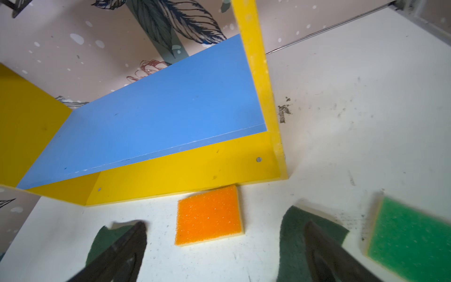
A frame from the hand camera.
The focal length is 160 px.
Which way, and how far, should the hand shift sideways to be centered on the orange-topped sponge (centimetres)? Use signs: + is right.
Answer: -2.6
Determine if the end effector, advanced 5 centimeters along its pointing direction, would still be short of the orange-topped sponge.
Answer: Yes.
